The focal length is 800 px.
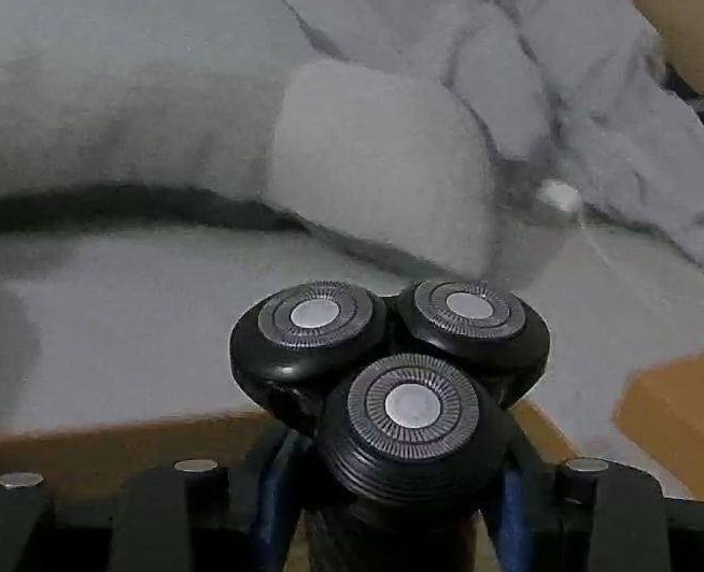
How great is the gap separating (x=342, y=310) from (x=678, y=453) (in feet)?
1.580

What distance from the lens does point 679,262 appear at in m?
0.909

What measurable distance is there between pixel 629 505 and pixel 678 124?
3.481 ft

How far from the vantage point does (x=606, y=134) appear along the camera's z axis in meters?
1.034

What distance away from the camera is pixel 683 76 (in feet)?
4.353

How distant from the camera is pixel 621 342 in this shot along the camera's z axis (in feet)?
2.348

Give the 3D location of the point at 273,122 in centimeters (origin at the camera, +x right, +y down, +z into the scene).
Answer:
(-7.2, -15.0, 72.6)

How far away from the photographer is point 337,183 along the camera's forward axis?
2.378 feet

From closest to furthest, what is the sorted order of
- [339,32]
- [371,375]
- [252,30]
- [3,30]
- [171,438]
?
[371,375] → [171,438] → [3,30] → [252,30] → [339,32]

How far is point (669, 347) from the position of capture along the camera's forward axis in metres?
0.722

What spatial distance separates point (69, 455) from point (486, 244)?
1.544 ft

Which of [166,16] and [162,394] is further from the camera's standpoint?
[166,16]

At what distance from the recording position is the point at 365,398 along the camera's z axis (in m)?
0.115

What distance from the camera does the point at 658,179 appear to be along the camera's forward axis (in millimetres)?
996

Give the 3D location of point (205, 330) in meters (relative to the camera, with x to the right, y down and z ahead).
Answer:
(-0.116, 0.036, 0.631)

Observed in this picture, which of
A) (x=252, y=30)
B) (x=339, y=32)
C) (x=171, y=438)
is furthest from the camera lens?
(x=339, y=32)

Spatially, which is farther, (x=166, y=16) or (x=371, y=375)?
(x=166, y=16)

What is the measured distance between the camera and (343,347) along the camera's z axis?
0.125 meters

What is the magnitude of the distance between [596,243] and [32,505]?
2.937ft

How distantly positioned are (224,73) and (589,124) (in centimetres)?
56.0

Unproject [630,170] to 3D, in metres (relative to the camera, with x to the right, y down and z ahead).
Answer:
(0.362, -0.149, 0.997)

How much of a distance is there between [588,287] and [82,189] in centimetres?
51.1

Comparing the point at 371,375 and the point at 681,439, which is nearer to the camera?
the point at 371,375
